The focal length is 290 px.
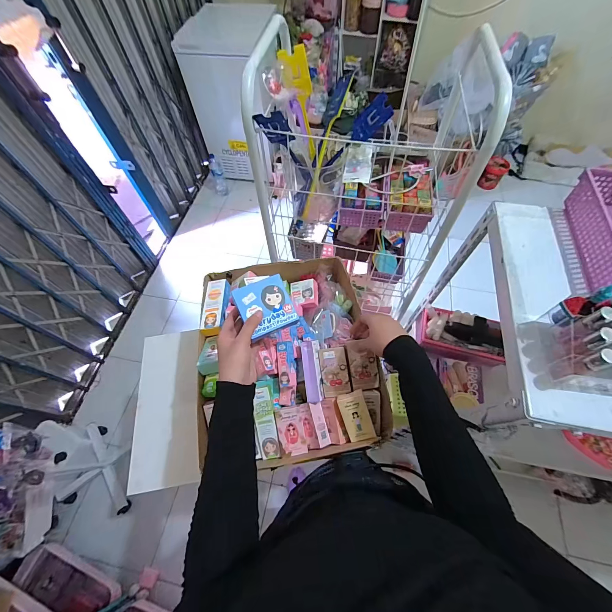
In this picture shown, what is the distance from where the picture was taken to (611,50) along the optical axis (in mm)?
1573

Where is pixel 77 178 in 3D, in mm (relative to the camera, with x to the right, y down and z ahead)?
(-997, -558, 1270)

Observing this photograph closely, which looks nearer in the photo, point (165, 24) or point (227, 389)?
point (227, 389)

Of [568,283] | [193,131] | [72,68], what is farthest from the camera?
[193,131]

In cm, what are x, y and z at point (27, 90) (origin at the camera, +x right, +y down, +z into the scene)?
(-96.6, -75.0, 100.9)

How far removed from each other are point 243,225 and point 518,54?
1.869 m

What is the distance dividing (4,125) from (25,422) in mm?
1101

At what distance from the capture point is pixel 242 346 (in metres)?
0.426

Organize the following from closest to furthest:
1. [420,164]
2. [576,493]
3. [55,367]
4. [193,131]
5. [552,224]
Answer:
[552,224] → [420,164] → [576,493] → [55,367] → [193,131]

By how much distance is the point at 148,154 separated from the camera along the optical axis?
1.659 m

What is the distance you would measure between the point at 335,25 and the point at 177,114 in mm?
1100

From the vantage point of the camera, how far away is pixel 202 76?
1656mm

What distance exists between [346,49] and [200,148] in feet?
3.799

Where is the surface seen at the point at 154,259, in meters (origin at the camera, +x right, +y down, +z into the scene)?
(-0.937, -0.287, 1.797)

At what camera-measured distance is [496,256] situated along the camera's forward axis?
516 mm

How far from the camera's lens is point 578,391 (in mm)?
383

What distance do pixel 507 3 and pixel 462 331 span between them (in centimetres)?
186.9

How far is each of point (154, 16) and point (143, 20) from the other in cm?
10.7

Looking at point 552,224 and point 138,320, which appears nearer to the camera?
point 552,224

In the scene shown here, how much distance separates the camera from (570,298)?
373 mm

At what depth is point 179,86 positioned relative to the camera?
1751 mm

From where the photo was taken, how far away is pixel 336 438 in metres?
0.528
